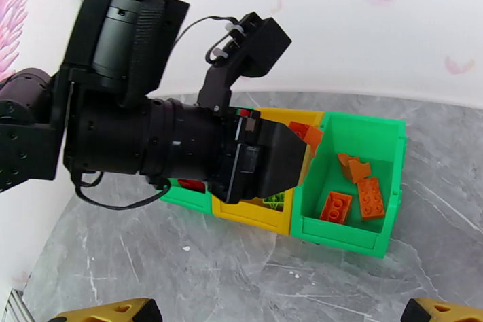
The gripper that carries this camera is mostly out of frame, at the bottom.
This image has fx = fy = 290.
Q1. Euclidean distance, fingertips → the bright green bin located at <372, 139>?
A1. approx. 358 mm

Q2. Which direction and how far sideways to align the fingertips with the yellow bin located at <251, 212>?
A2. 37 mm left

Q3. How far must I push the gripper forward so the fingertips line up with the yellow bin located at <251, 212>?
A3. approx. 255 mm

